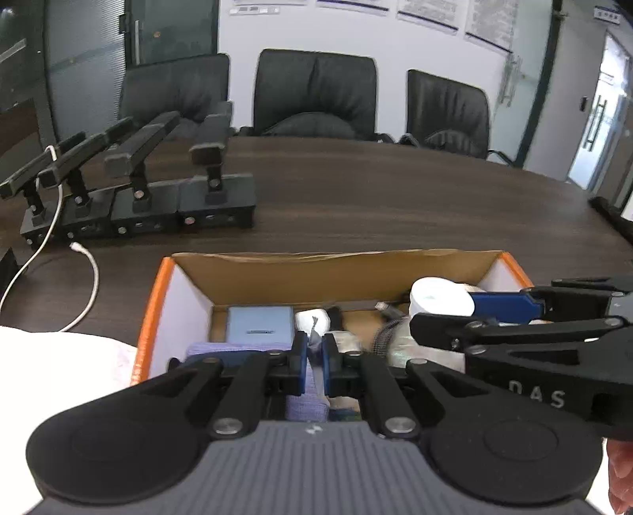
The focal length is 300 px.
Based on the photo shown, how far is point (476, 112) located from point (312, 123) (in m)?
0.86

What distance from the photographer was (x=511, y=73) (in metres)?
1.97

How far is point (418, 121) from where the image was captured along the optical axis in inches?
45.90

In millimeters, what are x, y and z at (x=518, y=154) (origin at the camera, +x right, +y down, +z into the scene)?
(2288, -1279, 2605)

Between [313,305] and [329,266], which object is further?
[313,305]

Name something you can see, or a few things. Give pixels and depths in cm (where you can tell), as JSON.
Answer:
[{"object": "open cardboard box", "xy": [277, 273], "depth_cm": 24.9}, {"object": "white cable", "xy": [96, 281]}, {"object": "braided cable", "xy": [386, 337]}, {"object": "grey-blue case", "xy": [259, 323], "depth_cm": 22.9}, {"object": "white wad", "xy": [313, 319], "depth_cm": 25.4}]

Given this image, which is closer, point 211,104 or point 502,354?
point 502,354

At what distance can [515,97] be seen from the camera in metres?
2.16

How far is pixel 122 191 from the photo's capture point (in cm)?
33.0

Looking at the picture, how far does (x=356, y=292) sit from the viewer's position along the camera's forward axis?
27.8cm

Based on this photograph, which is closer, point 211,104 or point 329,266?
point 329,266

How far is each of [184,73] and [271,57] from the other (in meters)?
0.35

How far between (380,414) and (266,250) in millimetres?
301

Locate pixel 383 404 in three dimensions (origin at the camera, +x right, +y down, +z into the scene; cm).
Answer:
(1.7, 3.5, 6.8)

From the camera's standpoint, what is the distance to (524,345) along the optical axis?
82 mm

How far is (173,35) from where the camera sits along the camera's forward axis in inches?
68.54

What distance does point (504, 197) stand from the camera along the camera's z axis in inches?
21.63

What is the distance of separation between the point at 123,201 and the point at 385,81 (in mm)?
2567
